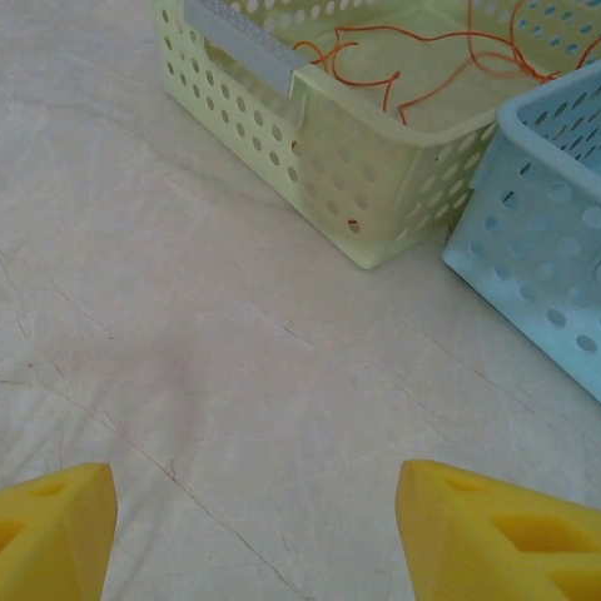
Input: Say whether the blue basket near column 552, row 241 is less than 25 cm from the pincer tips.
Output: Yes.
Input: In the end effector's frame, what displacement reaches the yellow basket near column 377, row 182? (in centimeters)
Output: 5 to the right, 3 up and 13 forward
